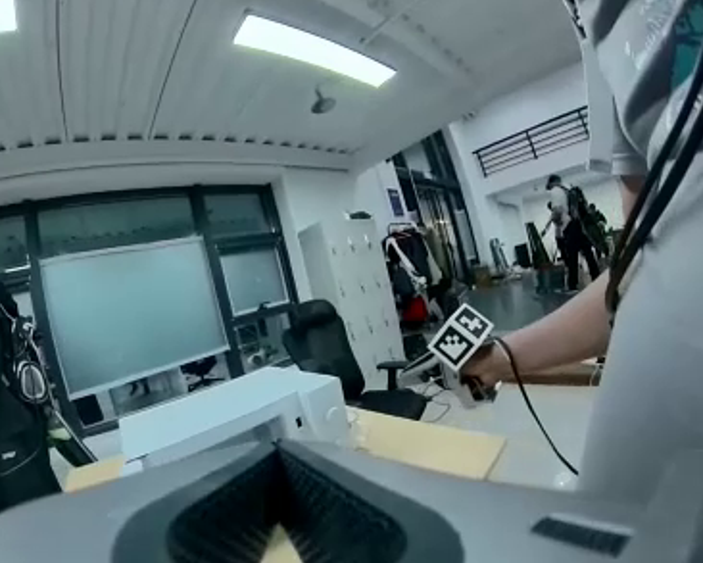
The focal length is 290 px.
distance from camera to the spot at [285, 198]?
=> 3.44 metres
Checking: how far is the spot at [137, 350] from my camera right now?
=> 2.23 metres
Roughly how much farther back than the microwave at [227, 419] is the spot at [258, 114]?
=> 2.01 metres
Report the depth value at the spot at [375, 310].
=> 3.64 metres
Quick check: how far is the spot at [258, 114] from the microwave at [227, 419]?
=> 2.87 metres
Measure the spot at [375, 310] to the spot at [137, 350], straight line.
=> 2.75 metres
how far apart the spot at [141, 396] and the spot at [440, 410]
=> 2.78 metres
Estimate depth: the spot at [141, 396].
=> 2.18 metres
